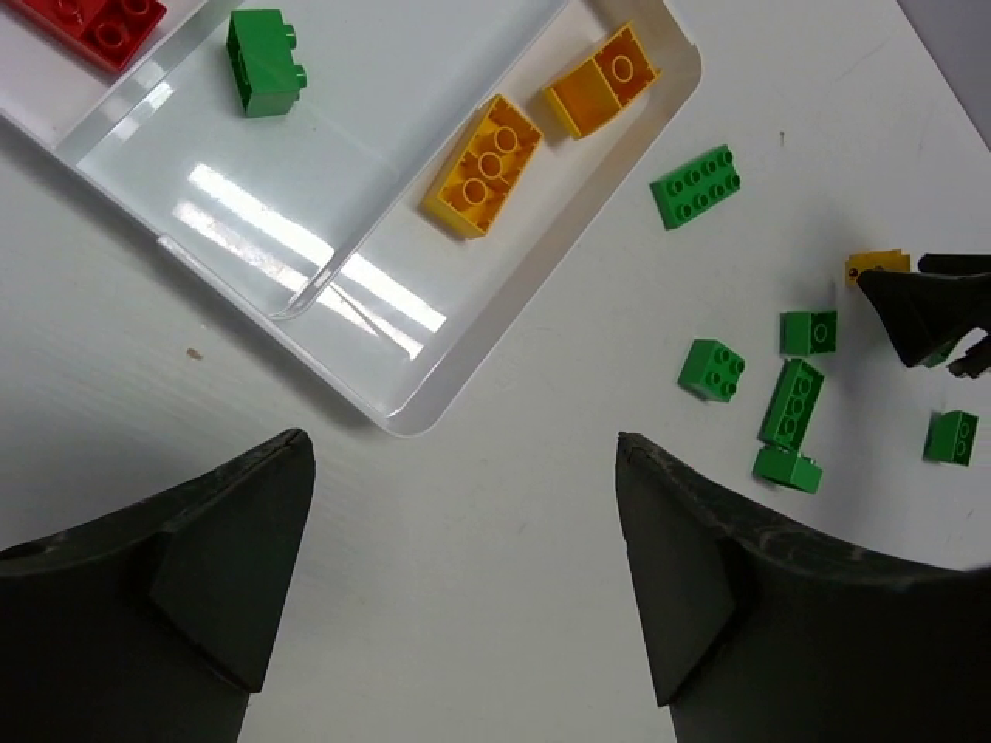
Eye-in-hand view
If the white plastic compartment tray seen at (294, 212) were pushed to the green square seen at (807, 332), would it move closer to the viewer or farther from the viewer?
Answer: farther
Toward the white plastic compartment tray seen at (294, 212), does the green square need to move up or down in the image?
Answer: up
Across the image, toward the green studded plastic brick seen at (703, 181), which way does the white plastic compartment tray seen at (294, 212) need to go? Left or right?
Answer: right
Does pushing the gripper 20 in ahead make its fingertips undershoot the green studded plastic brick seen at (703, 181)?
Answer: no
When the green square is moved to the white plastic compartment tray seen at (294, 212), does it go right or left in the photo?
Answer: left
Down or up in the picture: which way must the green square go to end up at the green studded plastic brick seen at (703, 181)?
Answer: up
